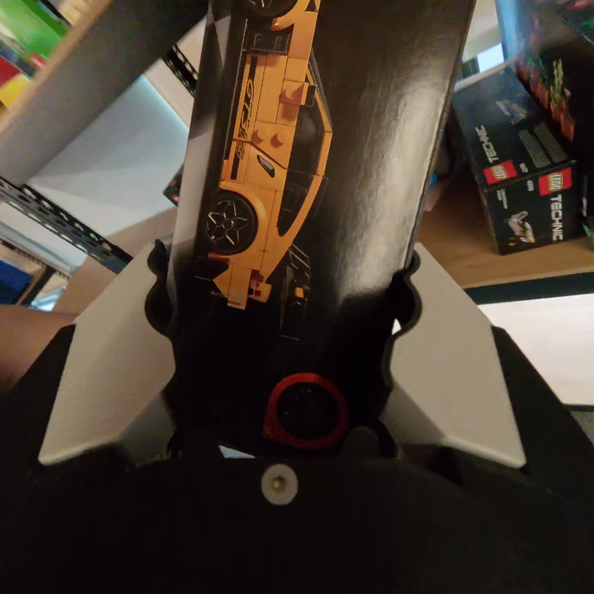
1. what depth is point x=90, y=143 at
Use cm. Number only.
115
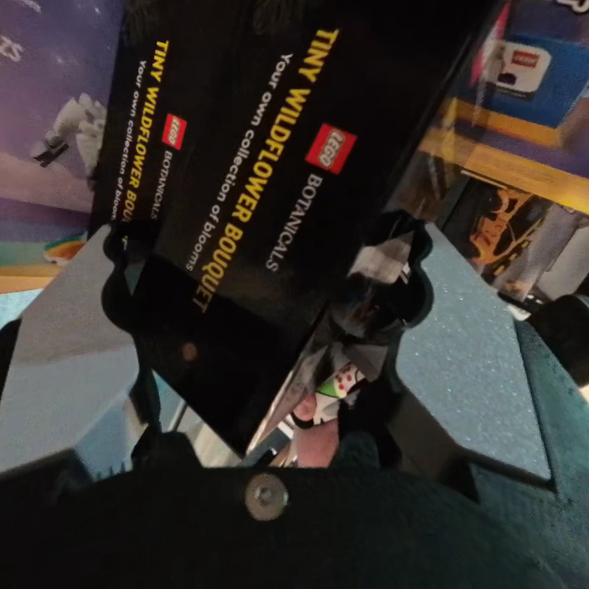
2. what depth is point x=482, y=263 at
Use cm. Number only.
54
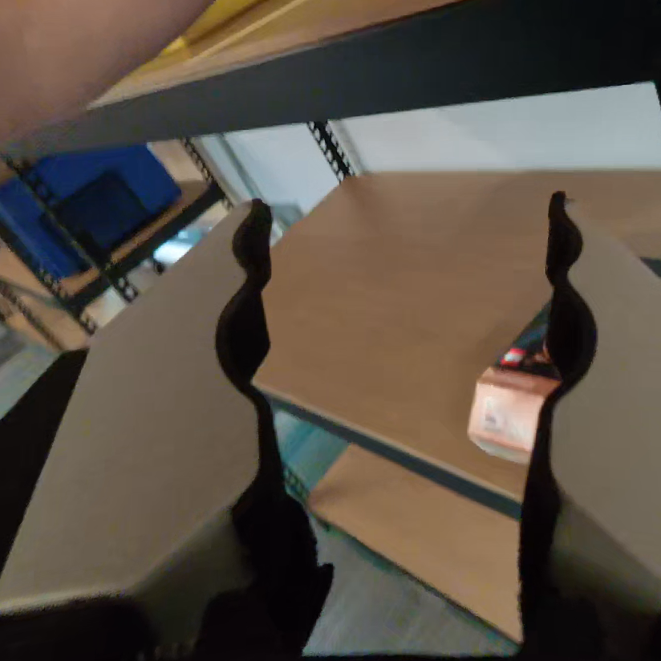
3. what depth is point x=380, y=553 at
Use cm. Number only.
148
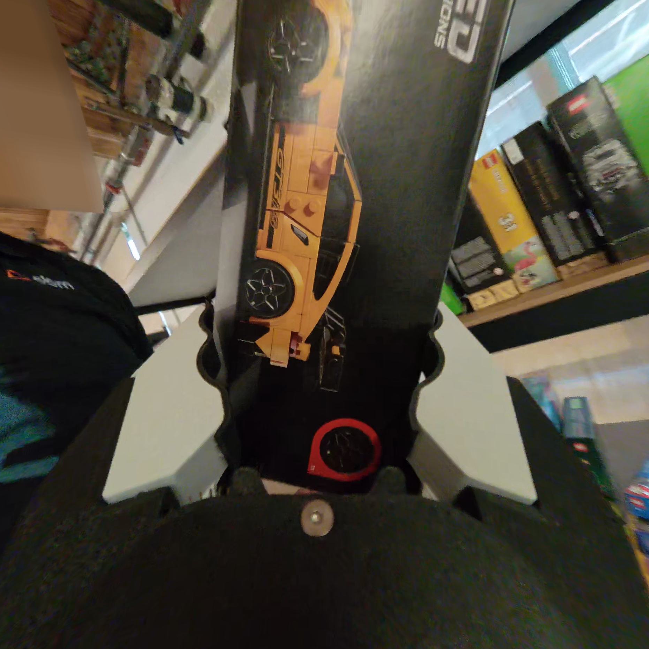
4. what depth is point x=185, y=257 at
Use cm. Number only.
110
